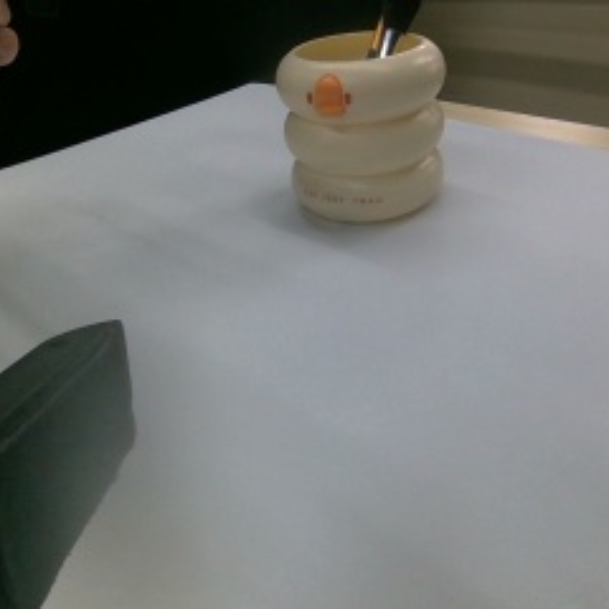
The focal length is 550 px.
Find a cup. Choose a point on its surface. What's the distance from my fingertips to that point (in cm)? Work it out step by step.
Where the fingertips would meet: at (388, 335), depth: about 11.2 cm
Cup: at (366, 120), depth: about 30.8 cm
Ahead = object depth - fingertip depth = 30.8 - 11.2 = 19.6 cm
Right of the fingertips: about 0.3 cm
Down from the fingertips: about -10.9 cm
Total distance = sqrt(ahead^2 + right^2 + down^2) = sqrt(19.6^2 + 0.3^2 + (-10.9)^2) = 22.4 cm
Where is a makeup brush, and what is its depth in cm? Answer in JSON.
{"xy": [386, 39], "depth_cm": 34.3}
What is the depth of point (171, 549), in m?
0.184
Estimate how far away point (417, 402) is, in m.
0.225
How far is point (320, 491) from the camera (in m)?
0.196
